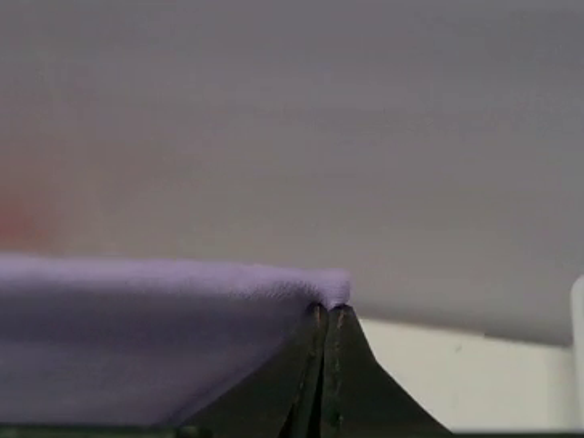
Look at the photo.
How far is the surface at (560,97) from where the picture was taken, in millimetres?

Looks like 535 millimetres.

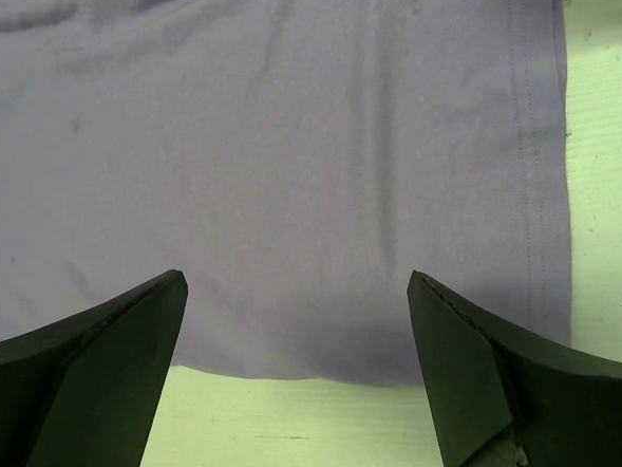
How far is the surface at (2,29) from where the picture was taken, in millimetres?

Looks like 341 millimetres.

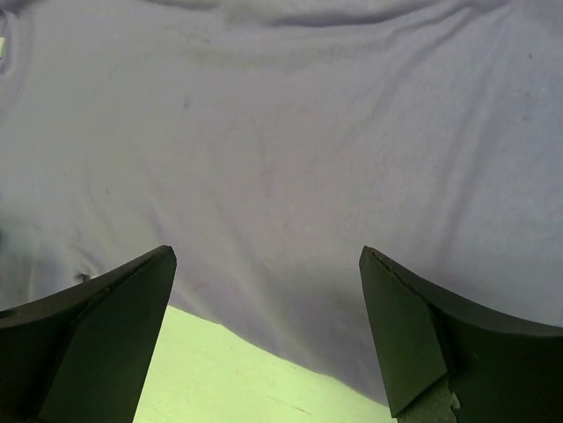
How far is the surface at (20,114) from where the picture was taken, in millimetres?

Looks like 403 millimetres.

